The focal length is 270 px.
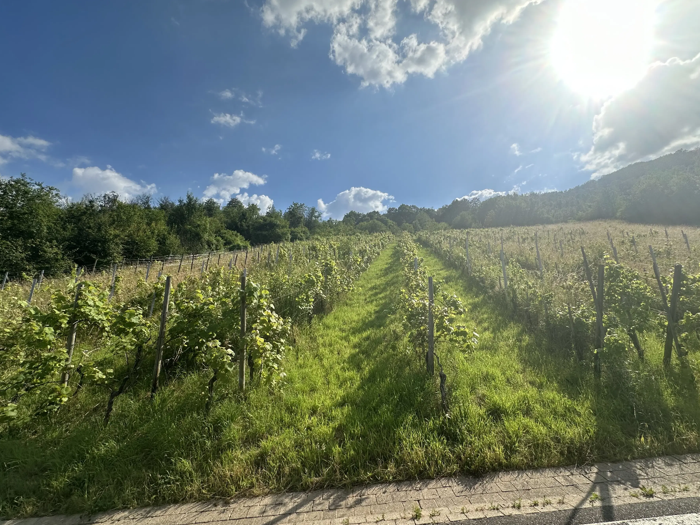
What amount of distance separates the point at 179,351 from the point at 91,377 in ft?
3.98

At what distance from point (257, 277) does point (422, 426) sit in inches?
316

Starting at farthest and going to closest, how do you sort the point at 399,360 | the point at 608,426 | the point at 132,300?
the point at 132,300
the point at 399,360
the point at 608,426

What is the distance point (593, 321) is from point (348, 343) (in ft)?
16.5

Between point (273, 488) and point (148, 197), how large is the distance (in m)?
69.3

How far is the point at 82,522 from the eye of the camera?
2.67 meters

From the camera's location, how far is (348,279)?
11587 millimetres

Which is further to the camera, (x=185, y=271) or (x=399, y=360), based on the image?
(x=185, y=271)

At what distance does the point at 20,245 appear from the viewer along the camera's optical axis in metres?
22.1

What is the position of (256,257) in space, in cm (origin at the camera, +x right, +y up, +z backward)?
(-681, 36, -2052)

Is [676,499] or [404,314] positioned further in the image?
[404,314]

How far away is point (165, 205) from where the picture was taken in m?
53.7

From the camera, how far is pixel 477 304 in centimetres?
886

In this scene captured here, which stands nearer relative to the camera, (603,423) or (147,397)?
(603,423)

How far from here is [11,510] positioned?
283cm

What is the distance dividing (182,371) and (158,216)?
43.2 metres

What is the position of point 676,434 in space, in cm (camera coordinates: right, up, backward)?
(396, -208, -315)

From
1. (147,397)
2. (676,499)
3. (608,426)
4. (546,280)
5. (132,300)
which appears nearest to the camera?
(676,499)

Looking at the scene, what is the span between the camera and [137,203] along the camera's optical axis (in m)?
54.0

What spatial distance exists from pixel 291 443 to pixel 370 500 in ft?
3.73

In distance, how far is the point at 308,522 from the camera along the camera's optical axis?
2495mm

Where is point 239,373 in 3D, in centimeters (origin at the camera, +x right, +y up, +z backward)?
(-169, -173, -430)

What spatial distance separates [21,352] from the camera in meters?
4.42
